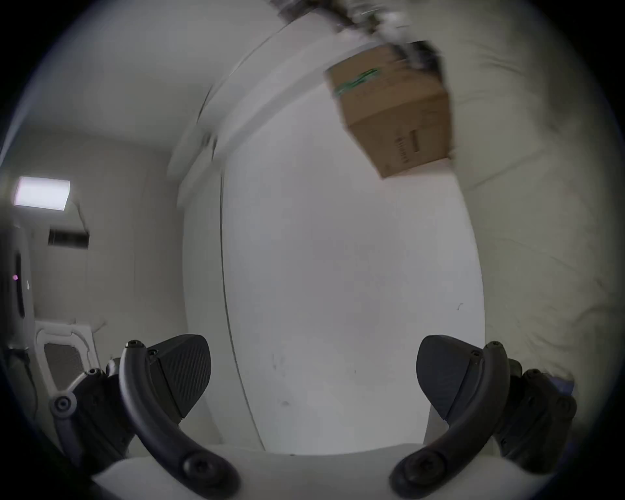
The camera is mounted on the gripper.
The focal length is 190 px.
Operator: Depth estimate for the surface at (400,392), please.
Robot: ~22.2 centimeters.
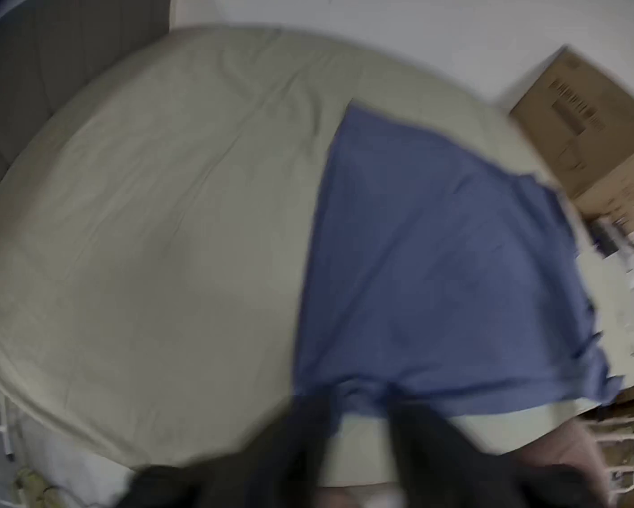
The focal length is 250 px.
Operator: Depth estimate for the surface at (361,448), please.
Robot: ~16.4 centimeters.
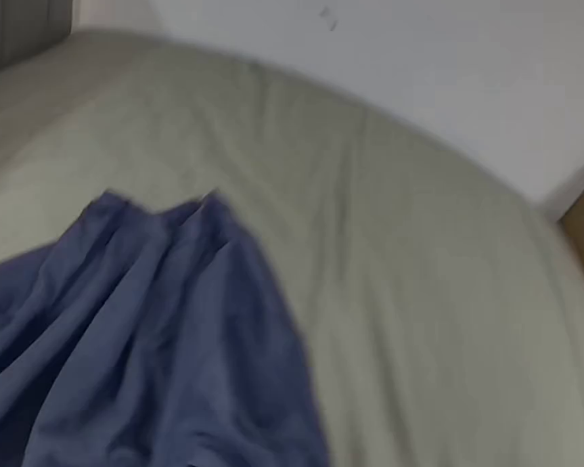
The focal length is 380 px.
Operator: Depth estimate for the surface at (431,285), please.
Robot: ~46.0 centimeters.
